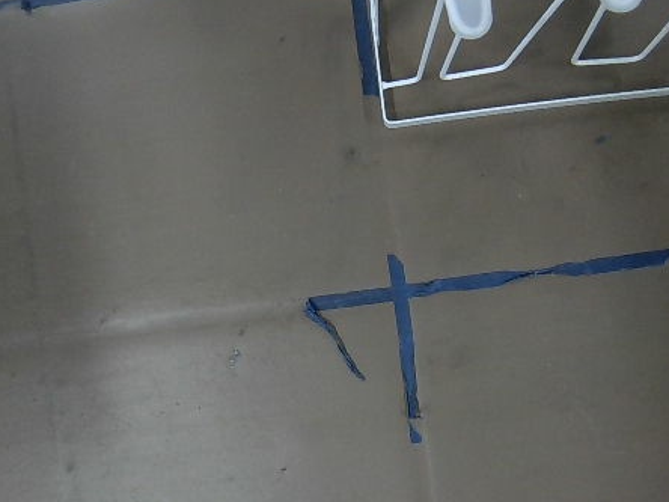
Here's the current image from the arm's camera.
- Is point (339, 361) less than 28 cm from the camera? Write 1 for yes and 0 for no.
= 0
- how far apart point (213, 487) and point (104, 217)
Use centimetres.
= 20
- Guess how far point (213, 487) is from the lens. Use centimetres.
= 48
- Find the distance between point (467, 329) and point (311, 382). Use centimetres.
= 11
